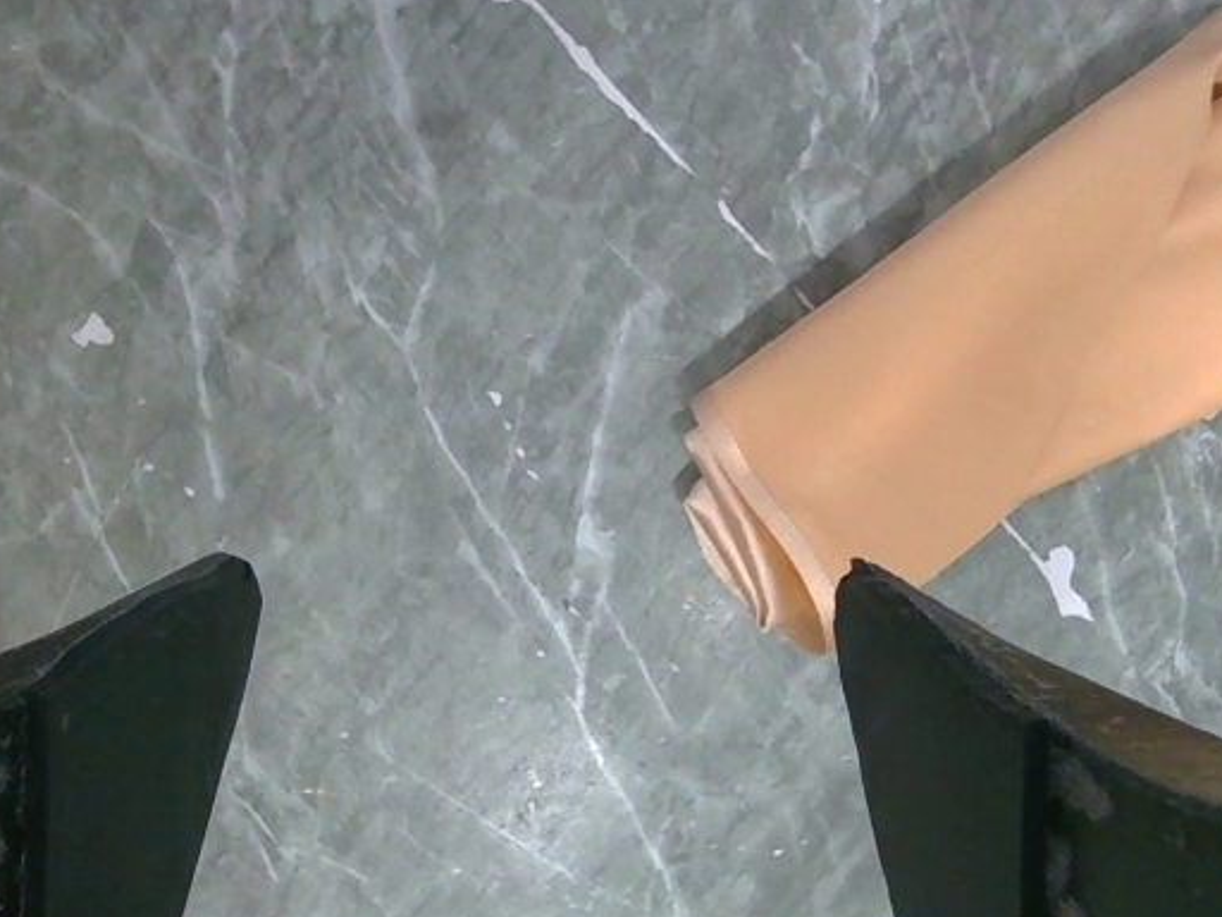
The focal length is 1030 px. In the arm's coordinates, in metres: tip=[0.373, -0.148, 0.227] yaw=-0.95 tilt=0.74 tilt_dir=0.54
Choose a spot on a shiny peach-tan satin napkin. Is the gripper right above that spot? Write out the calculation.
Shiny peach-tan satin napkin: at (1185, 251)
Spot straight below the gripper: (526, 410)
Offset right in the image ≈ 0.218 m
Offset up in the image ≈ 0.056 m
Image right, in the arm's axes = (cos(yaw), sin(yaw)) = (cos(-0.95), sin(-0.95)) = (0.582, -0.813)
Image up, in the arm's axes = (-sin(yaw), cos(yaw)) = (0.813, 0.582)
Move = offset right · image right + offset up · image up = 0.218 · (0.582, -0.813) + 0.056 · (0.813, 0.582) = (0.172, -0.145) m
Goal = tip + move = (0.373, -0.148) + (0.172, -0.145) = (0.545, -0.293) m
Length of the move = √(0.172² + (-0.145)²) = 0.225 m
Lined up (within 0.02 m)? 0.225 ≥ 0.02, so no
